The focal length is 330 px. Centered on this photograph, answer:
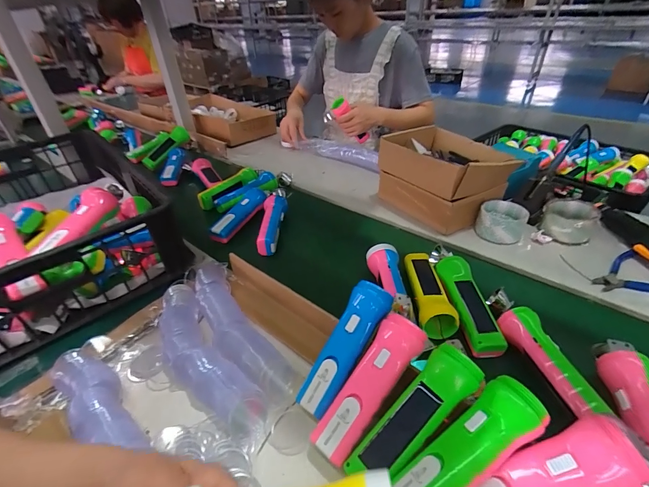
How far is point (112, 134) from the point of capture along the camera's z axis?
48.11 inches

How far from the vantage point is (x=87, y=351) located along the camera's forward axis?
0.438m

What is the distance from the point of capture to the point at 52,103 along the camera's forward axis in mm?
849

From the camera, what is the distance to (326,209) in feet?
2.688

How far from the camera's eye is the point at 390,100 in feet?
3.593

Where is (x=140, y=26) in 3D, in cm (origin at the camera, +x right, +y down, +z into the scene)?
(-104.0, -122.9, 186.9)

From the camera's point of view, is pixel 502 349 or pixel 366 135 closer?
pixel 502 349

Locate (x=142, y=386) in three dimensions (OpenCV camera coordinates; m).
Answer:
(-0.233, 0.183, 0.423)

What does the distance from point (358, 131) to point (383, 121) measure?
0.097m

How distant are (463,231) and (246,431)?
1.722 ft

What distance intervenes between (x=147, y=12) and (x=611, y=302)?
1.264 m

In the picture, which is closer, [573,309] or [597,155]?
[573,309]

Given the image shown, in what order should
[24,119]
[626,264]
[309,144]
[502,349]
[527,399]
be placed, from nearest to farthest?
[527,399]
[502,349]
[626,264]
[309,144]
[24,119]

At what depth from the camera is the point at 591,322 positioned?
0.495 metres

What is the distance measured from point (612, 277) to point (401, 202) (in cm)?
39.1

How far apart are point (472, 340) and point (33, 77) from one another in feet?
3.649

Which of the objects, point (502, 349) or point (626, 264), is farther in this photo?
point (626, 264)

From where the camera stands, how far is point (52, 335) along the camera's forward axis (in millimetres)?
484

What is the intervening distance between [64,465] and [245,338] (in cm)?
20.8

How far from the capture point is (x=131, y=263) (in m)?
0.529

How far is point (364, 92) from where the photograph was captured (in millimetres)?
1093

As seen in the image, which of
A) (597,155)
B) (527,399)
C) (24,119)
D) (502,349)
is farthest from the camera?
(24,119)

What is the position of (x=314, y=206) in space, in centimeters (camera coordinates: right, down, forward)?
(-2.6, -9.5, 84.5)
